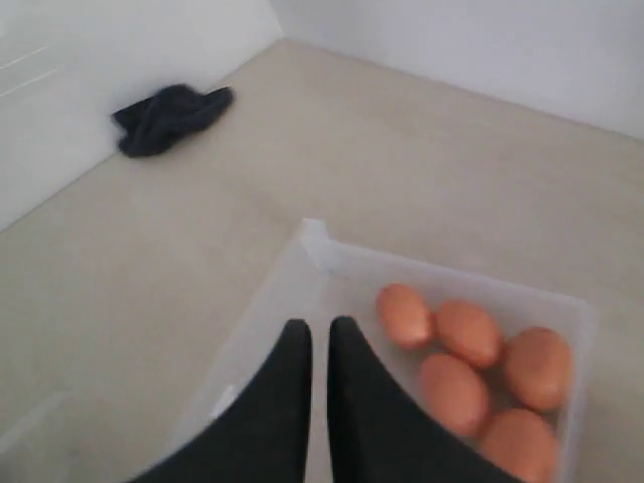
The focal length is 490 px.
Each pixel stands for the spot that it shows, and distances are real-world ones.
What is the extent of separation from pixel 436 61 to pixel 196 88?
39.9 centimetres

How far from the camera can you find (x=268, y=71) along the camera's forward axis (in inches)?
33.63

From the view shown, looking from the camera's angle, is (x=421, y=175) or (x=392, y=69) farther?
(x=392, y=69)

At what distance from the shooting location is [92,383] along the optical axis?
1.625 ft

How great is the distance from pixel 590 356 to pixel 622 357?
0.066 ft

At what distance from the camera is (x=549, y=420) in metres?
0.321

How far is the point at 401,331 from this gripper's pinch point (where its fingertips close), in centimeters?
26.3

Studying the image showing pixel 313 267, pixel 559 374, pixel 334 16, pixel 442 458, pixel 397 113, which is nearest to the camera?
pixel 442 458

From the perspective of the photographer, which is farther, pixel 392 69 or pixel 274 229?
pixel 392 69

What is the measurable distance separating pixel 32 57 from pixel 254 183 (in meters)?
0.331

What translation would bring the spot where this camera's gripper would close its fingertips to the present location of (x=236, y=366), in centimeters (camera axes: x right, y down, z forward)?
(-7.0, 9.2, 30.0)

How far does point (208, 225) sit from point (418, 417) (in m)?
0.556

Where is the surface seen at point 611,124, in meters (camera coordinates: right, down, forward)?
(0.296, -0.098, 0.509)

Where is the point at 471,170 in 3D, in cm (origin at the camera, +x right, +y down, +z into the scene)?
(16.1, -5.3, 53.1)

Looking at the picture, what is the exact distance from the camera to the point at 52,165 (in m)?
0.737

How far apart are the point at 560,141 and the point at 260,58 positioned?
565 mm

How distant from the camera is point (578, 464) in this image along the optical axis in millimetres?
318

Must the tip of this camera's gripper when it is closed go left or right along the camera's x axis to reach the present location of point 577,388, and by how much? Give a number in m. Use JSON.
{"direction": "right", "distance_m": 0.159}

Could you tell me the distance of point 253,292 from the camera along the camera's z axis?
0.509 meters

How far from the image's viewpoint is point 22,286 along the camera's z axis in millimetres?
652

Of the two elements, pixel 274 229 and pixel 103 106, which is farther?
pixel 103 106

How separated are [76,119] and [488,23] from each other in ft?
1.875

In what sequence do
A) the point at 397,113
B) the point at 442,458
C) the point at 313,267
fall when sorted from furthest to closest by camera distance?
the point at 397,113 > the point at 313,267 > the point at 442,458

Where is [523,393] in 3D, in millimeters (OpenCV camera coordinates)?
(131, 112, 323)

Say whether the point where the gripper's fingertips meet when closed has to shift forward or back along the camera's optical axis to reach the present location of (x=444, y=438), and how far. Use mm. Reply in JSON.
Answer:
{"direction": "back", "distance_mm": 50}

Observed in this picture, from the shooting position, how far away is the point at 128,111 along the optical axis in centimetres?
76.6

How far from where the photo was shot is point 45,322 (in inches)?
23.08
